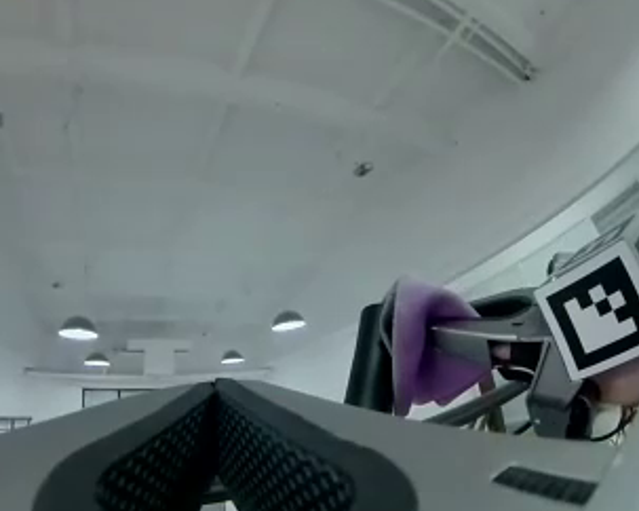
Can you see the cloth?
Yes
